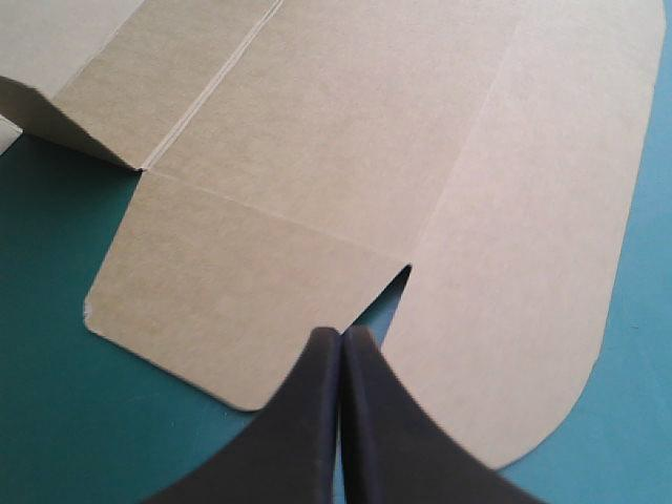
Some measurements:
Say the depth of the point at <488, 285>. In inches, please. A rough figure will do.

Approximately 11 inches.

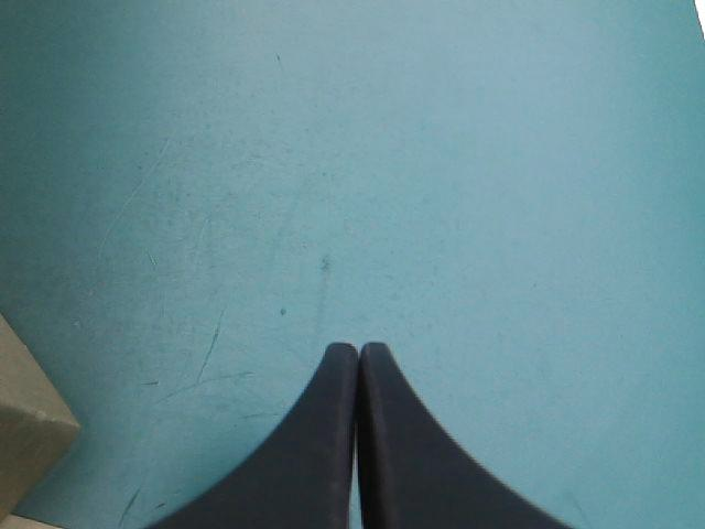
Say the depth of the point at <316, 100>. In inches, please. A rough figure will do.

Approximately 15 inches.

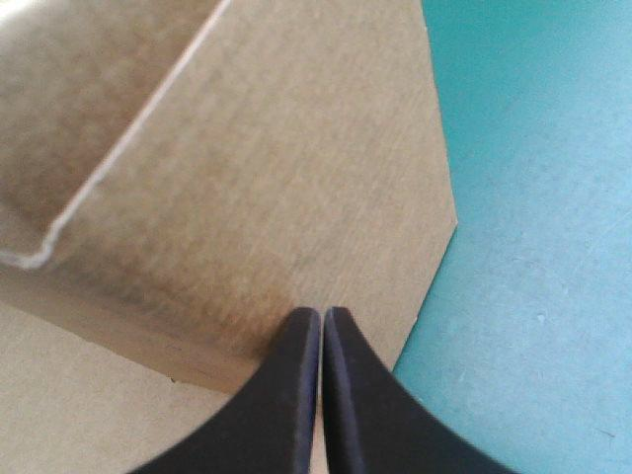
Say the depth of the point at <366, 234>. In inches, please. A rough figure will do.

Approximately 6 inches.

